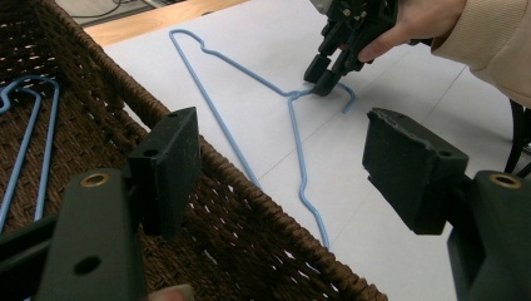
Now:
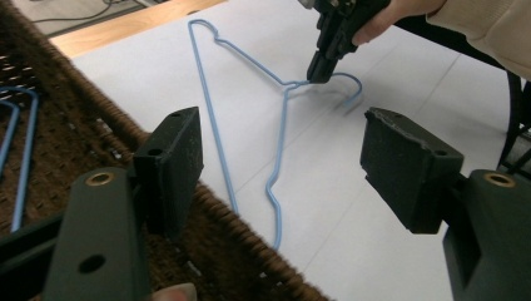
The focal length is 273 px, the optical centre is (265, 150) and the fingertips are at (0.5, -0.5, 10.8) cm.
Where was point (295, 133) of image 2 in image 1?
[300, 139]
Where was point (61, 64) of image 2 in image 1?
[96, 52]
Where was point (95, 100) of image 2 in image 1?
[129, 87]
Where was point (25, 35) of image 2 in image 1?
[59, 25]
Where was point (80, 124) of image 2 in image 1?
[106, 112]
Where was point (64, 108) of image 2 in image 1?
[88, 97]
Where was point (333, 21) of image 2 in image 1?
[340, 32]
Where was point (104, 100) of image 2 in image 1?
[138, 87]
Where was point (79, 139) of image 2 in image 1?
[99, 129]
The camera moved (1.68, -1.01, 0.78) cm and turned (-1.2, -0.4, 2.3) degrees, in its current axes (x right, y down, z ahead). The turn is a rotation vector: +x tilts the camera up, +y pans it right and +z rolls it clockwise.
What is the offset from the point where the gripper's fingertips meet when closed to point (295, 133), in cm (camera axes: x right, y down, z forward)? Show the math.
In image 1: (300, 139)
Lens distortion: small
With the camera's turn undone = (300, 139) rotated by (1.2, 0.4, -2.3) degrees = (301, 132)
Parallax in x = 301 - 295 = 6 px, too small to triangulate
Depth ≈ 32.0 cm
Right of the camera = (x - centre x) × depth / focal length = (295 - 265) × 32.0 / 273 = 3.5 cm
Down from the camera = (y - centre y) × depth / focal length = (133 - 150) × 32.0 / 273 = -2.0 cm
From the fingertips = (right, down, depth) - fingertips = (3.5, -2.0, 32.0) - (0.5, -0.5, 10.8) = (3.0, -1.5, 21.2) cm
Would the fingertips close on that exact spot? no
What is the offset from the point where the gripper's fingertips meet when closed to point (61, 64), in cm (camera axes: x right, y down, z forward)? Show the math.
In image 1: (96, 52)
Lens distortion: small
With the camera's turn undone = (96, 52) rotated by (1.2, 0.4, -2.3) degrees = (93, 53)
Parallax in x = 93 - 61 = 32 px
Pixels from centre = 93 - 265 = -172 px
Depth = (focal length × move right - pixels from centre × move ahead) / parallax = (273 × 1.68 - (-172) × 0.78) / 32 = (458.64 - (-134.16)) / 32 = 592.8 / 32 = 18.5 cm
Right of the camera ≈ -14.0 cm
Down from the camera ≈ -5.9 cm
From the fingertips = (right, down, depth) - fingertips = (-14.0, -5.9, 18.5) - (0.5, -0.5, 10.8) = (-14.5, -5.4, 7.7) cm
Would the fingertips close on that exact spot? no
